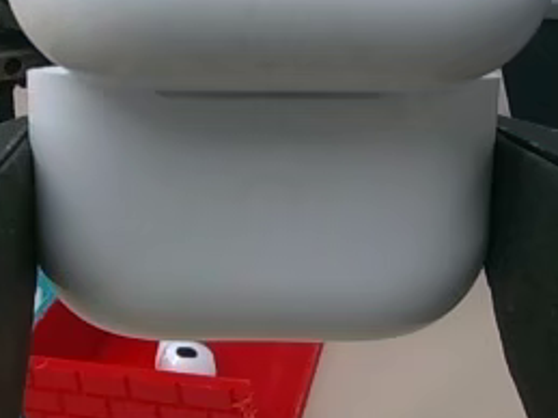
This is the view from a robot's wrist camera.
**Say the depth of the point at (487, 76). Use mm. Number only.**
88

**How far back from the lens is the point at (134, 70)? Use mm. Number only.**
74

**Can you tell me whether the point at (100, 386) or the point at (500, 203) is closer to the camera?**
point at (500, 203)

